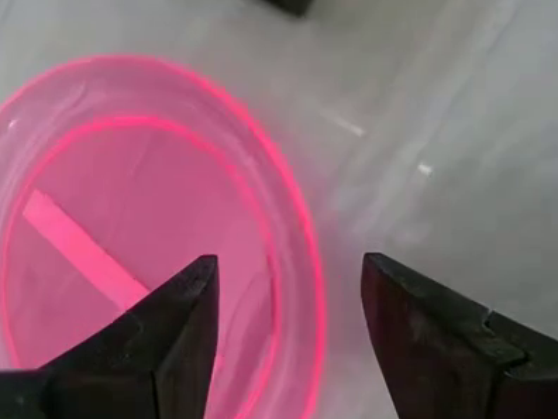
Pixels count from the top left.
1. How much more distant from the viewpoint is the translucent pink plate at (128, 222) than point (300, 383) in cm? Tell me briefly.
Roughly 2.3 centimeters farther from the camera.
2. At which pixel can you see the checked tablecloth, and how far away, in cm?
I can't see the checked tablecloth here.
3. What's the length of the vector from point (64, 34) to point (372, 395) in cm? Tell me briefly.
Looks like 18.3 centimeters.
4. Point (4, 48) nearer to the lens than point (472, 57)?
No
